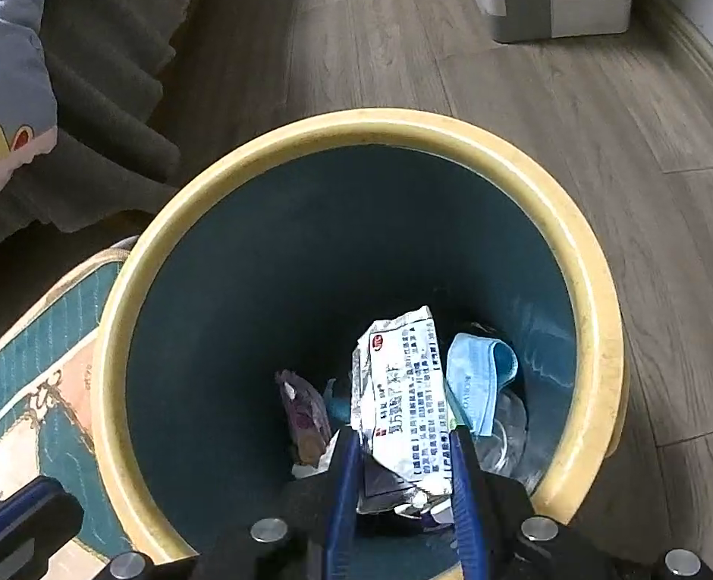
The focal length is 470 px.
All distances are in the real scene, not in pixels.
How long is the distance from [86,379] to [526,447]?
0.996ft

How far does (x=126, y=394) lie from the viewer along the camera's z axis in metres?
0.225

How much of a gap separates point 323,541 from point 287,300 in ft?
0.860

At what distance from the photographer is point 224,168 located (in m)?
0.260

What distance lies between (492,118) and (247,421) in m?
0.475

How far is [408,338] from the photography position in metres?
0.134

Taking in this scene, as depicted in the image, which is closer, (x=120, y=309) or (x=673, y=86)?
(x=120, y=309)

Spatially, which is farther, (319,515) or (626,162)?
(626,162)

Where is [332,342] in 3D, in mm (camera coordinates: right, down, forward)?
(-19, 42, 376)

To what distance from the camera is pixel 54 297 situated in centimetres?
31.2

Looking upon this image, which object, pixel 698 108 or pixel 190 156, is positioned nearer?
pixel 698 108

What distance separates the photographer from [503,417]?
31.0 cm

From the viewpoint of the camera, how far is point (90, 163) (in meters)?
0.476

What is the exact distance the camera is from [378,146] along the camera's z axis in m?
0.247

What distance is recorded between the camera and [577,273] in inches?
6.86

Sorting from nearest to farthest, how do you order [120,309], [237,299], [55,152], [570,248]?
[570,248] < [120,309] < [237,299] < [55,152]

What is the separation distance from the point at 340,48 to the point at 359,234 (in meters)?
0.575

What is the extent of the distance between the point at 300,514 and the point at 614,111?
0.628m

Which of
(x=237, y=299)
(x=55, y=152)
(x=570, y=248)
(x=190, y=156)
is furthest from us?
(x=190, y=156)

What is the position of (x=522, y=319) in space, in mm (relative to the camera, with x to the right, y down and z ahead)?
(105, 18, 282)

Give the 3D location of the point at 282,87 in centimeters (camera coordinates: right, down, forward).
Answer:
(-12.8, -33.8, 72.3)

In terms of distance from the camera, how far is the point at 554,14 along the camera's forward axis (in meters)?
0.571

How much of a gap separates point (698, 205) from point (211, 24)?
3.445 ft
